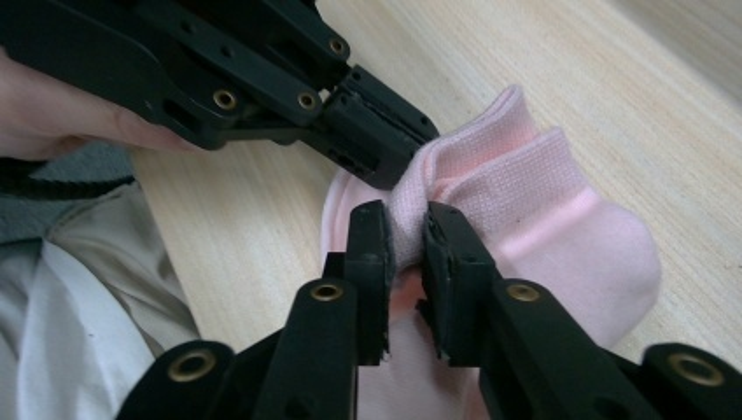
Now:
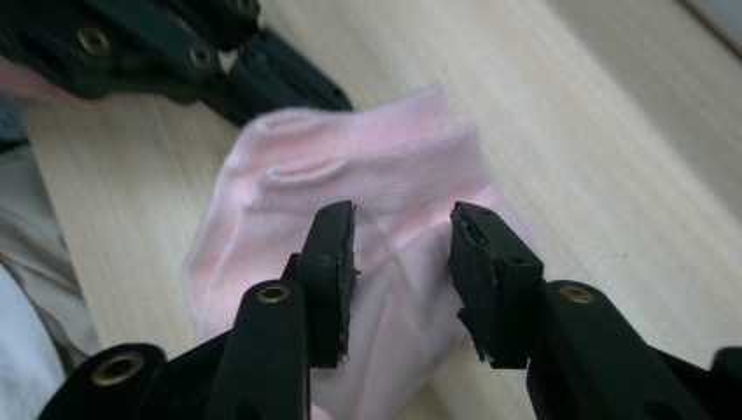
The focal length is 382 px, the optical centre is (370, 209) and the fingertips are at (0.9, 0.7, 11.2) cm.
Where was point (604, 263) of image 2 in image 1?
[717, 275]
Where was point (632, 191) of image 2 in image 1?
[739, 197]
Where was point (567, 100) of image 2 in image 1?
[655, 107]
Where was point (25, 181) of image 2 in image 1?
[125, 217]
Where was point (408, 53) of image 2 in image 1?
[481, 74]
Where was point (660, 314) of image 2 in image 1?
out of view
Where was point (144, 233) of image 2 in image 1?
[244, 264]
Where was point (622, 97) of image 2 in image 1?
[717, 98]
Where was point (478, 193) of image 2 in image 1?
[575, 199]
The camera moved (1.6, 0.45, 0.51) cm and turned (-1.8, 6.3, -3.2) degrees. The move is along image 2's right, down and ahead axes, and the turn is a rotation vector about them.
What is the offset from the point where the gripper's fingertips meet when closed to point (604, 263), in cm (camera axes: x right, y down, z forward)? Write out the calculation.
In image 1: (717, 275)
Lens distortion: small
With the camera's turn undone = (717, 275) rotated by (1.8, -6.3, 3.2) degrees = (642, 274)
Parallax in x = 642 - 604 = 38 px
Pixels from centre = 642 - 370 = 272 px
Depth = (focal length * move right - pixels from centre * move ahead) / parallax = (382 * 1.6 - 272 * 0.51) / 38 = (611.2 - 138.72) / 38 = 472.48 / 38 = 12.4 cm
Right of the camera = (x - centre x) * depth / focal length = (604 - 370) * 12.4 / 382 = 7.6 cm
Down from the camera = (y - centre y) * depth / focal length = (263 - 209) * 12.4 / 382 = 1.8 cm
From the fingertips = (right, down, depth) - fingertips = (7.6, 1.8, 12.4) - (0.9, 0.7, 11.2) = (6.7, 1.1, 1.2) cm
If I closed now, would that point be between the fingertips? no
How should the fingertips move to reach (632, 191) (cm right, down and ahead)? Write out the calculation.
In image 1: (739, 197)
Lens distortion: small
With the camera's turn undone = (739, 197) rotated by (1.8, -6.3, 3.2) degrees = (666, 204)
Parallax in x = 666 - 632 = 34 px
Pixels from centre = 666 - 370 = 296 px
Depth = (focal length * move right - pixels from centre * move ahead) / parallax = (382 * 1.6 - 296 * 0.51) / 34 = (611.2 - 150.96) / 34 = 460.24 / 34 = 13.5 cm
Right of the camera = (x - centre x) * depth / focal length = (632 - 370) * 13.5 / 382 = 9.3 cm
Down from the camera = (y - centre y) * depth / focal length = (191 - 209) * 13.5 / 382 = -0.6 cm
From the fingertips = (right, down, depth) - fingertips = (9.3, -0.6, 13.5) - (0.9, 0.7, 11.2) = (8.4, -1.3, 2.3) cm
If I closed now, would that point be between the fingertips? no
